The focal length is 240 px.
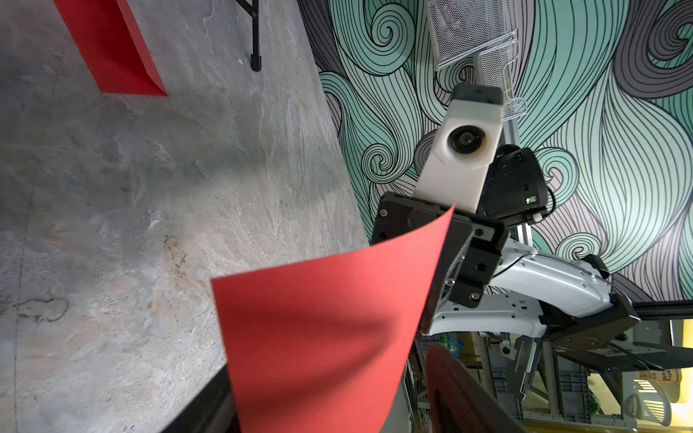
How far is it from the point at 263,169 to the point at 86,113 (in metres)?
0.199

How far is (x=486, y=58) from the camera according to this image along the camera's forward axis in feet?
1.638

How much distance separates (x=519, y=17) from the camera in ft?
1.734

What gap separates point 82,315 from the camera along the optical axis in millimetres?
171

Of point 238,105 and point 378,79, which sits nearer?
point 238,105

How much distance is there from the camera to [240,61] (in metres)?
0.371

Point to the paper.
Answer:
(318, 329)

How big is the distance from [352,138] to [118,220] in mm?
618

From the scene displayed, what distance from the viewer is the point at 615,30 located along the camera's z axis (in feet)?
1.607

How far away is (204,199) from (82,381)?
167 mm

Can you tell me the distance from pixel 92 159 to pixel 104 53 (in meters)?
0.095

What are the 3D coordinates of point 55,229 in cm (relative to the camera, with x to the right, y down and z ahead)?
(-19.8, 0.5, 16.7)

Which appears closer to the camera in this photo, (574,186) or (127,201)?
(127,201)

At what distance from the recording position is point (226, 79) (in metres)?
0.337

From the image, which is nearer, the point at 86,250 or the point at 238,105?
the point at 86,250

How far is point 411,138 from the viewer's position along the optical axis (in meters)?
0.682

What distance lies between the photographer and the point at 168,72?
0.263m

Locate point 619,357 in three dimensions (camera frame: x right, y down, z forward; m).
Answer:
(0.638, 0.293, 0.555)
